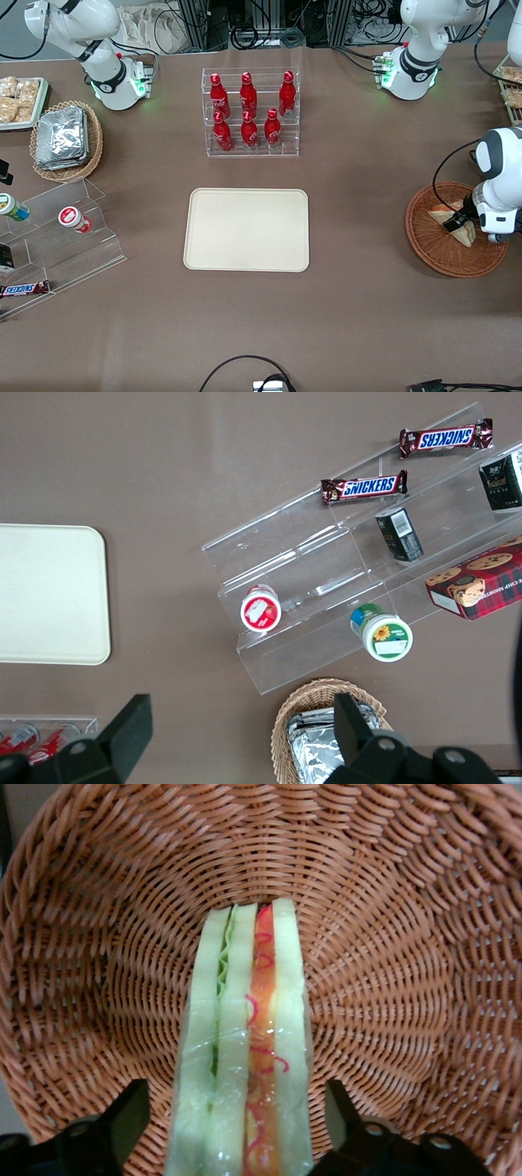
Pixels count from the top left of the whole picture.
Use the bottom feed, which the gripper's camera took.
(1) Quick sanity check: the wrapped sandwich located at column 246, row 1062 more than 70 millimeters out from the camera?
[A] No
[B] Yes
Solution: [B]
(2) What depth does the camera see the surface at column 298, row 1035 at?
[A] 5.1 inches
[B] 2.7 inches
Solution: [A]
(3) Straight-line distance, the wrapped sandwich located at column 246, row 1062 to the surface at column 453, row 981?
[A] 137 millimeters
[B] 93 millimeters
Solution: [A]
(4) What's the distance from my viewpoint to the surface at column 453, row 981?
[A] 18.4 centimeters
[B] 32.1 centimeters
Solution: [A]
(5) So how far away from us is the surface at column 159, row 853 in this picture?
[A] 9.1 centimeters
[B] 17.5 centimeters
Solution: [B]
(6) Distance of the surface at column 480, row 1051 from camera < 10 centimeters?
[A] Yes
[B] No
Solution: [B]
